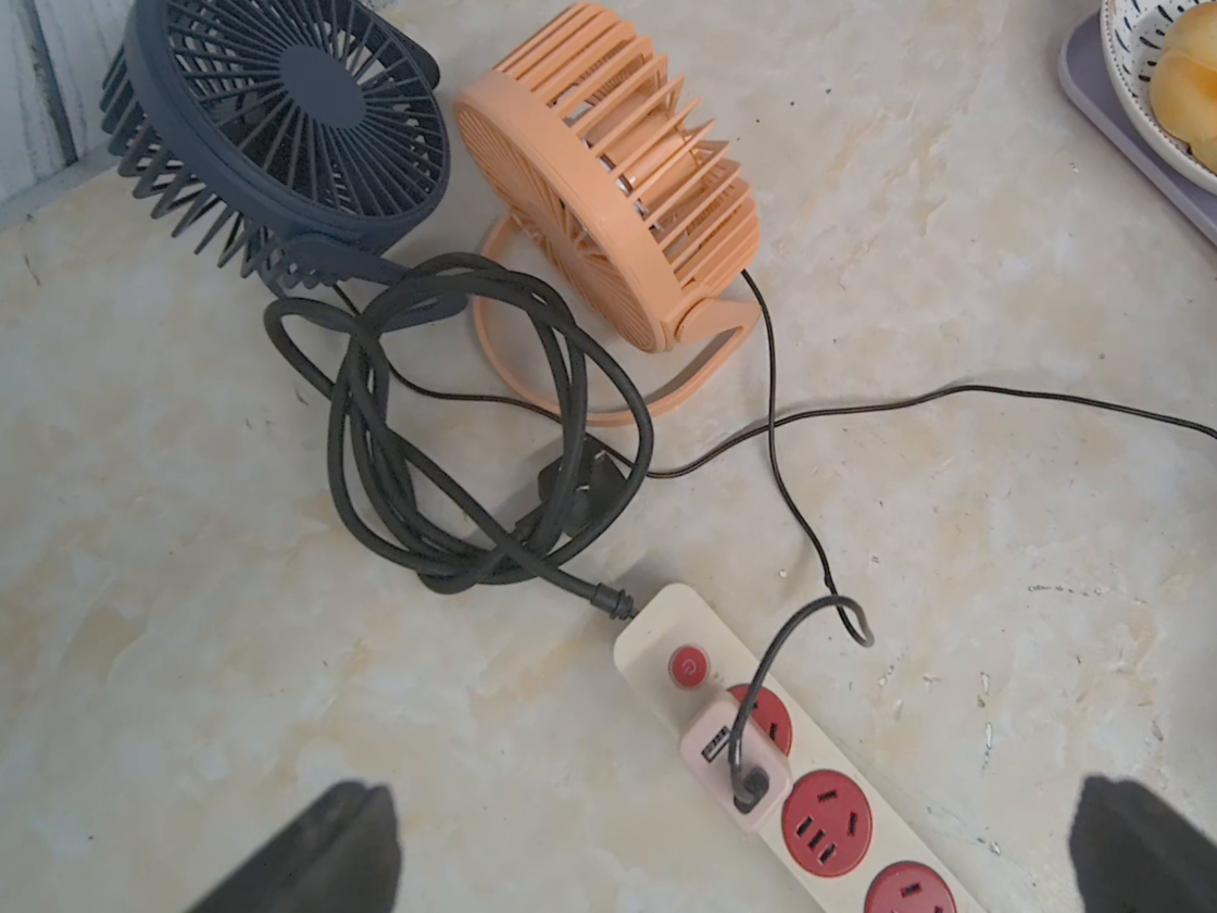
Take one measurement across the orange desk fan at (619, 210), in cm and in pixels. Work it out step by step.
True span ≈ 16.8 cm
Edges: (500, 62), (733, 353)
Apparent span = √((733 - 500)² + (353 - 62)²) = 373 px
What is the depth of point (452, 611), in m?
0.34
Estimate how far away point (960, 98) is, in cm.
42.5
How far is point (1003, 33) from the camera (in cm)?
43.9
